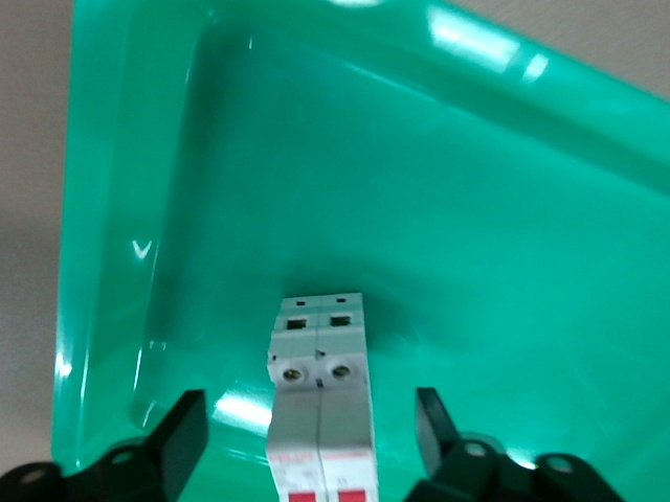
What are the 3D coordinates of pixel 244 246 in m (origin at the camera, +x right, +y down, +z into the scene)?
(-0.039, -0.003, 0.170)

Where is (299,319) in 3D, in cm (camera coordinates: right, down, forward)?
(-1.5, 2.7, 16.3)

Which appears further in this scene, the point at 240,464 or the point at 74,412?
the point at 240,464

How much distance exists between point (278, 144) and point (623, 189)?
0.432 ft

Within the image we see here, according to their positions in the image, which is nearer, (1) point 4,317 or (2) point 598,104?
(2) point 598,104

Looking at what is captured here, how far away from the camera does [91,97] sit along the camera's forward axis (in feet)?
0.40

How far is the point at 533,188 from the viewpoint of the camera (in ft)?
0.51

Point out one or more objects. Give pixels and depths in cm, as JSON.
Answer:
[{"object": "green tray", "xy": [419, 208], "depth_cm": 15.9}, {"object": "breaker", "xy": [316, 419], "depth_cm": 13.4}]

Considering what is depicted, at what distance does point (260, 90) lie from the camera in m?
0.14

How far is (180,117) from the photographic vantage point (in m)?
0.14

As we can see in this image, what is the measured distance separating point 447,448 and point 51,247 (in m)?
0.17

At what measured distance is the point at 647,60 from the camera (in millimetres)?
134

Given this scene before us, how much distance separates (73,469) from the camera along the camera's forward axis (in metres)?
0.20

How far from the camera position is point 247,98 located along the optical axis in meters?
0.14

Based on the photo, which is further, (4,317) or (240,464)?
(240,464)

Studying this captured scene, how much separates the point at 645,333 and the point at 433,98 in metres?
0.15

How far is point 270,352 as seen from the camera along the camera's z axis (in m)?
0.15

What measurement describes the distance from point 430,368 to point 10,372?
0.21 m
